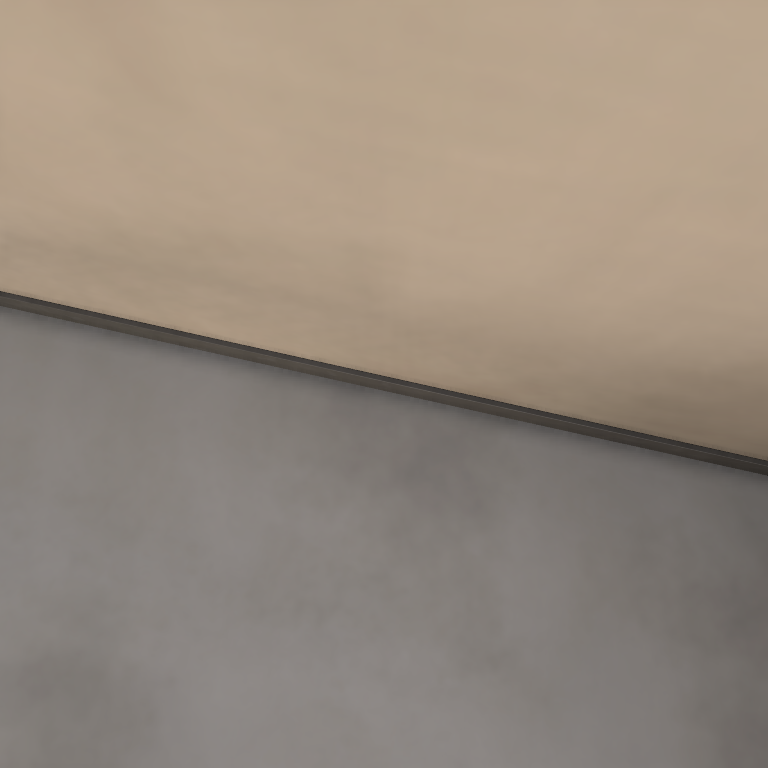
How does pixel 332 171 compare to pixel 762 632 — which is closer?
pixel 332 171

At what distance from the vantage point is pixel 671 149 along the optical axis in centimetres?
31.7

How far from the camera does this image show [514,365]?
777 millimetres

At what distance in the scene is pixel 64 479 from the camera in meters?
1.008

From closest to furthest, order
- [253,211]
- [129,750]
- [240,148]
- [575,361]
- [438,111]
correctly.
[438,111]
[240,148]
[253,211]
[575,361]
[129,750]

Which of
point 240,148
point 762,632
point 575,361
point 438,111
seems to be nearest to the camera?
point 438,111

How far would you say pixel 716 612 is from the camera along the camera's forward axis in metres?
1.011

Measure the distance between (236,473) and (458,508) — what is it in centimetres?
44.5

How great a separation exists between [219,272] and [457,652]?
0.795 metres

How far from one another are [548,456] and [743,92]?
861 mm

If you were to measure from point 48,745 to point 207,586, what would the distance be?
1.191 ft

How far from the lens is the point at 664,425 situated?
0.919 m

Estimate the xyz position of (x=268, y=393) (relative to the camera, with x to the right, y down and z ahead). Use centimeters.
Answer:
(-23.7, 1.9, 106.5)

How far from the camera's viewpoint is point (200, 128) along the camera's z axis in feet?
1.295

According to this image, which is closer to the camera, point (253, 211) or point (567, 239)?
point (567, 239)

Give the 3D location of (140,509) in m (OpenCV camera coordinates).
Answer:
(-0.470, 0.242, 1.002)

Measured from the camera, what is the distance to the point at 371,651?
3.167ft

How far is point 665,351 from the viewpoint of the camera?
60.9 cm

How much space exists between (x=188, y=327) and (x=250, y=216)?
1.698 feet

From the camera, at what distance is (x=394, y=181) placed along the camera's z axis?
40.7 centimetres

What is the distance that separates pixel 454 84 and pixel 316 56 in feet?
0.273

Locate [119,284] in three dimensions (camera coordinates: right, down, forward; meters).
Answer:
(-0.411, -0.155, 0.807)

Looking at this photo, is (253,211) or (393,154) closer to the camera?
(393,154)
